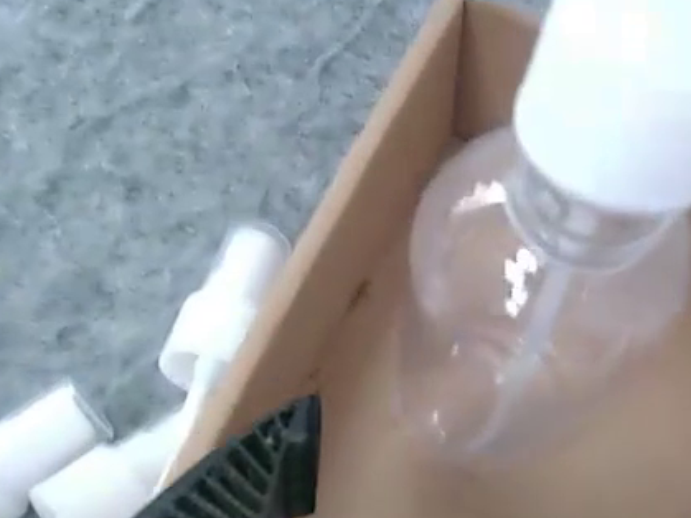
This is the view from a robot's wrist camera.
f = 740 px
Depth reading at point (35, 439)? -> 19.3 cm
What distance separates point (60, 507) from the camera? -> 18.5 cm
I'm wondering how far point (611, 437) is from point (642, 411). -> 1.3 cm
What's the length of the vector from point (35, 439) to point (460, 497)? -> 11.2 cm
